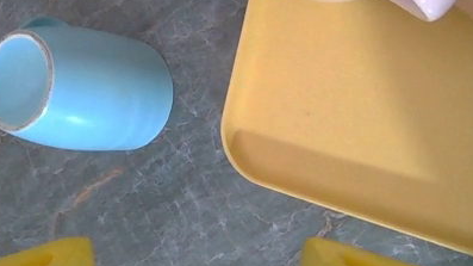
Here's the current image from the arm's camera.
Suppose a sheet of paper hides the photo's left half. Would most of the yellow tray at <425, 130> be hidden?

No

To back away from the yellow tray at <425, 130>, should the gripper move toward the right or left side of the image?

Left

